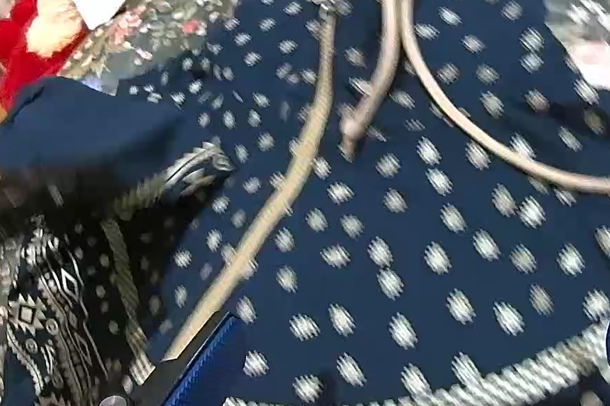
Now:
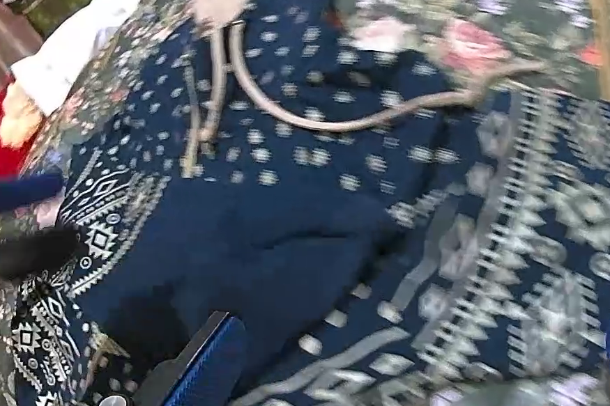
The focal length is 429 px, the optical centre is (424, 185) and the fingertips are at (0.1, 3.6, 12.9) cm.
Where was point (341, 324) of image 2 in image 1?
out of view
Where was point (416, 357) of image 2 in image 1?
out of view
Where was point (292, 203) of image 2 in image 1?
[490, 264]
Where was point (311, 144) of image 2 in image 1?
[518, 189]
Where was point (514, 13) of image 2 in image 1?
out of view
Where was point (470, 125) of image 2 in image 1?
out of view
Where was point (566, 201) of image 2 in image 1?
out of view
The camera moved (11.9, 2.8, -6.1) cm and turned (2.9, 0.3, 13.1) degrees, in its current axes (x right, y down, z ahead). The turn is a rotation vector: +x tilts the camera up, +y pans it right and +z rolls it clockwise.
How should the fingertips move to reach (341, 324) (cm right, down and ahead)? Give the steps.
Same point in image 1: out of view, so can't triangulate
Depth ≈ 19.6 cm
Right of the camera ≈ -4.0 cm
Down from the camera ≈ 6.7 cm
From the fingertips = (right, down, depth) - fingertips = (-4.0, 6.7, 19.6) - (0.1, 3.6, 12.9) = (-4.1, 3.1, 6.7) cm
Would the fingertips close on that exact spot? no
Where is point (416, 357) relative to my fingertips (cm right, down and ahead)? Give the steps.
Same point in image 1: out of view, so can't triangulate
Depth ≈ 17.7 cm
Right of the camera ≈ -0.4 cm
Down from the camera ≈ 7.5 cm
From the fingertips = (right, down, depth) - fingertips = (-0.4, 7.5, 17.7) - (0.1, 3.6, 12.9) = (-0.5, 3.9, 4.8) cm
Would the fingertips close on that exact spot? no
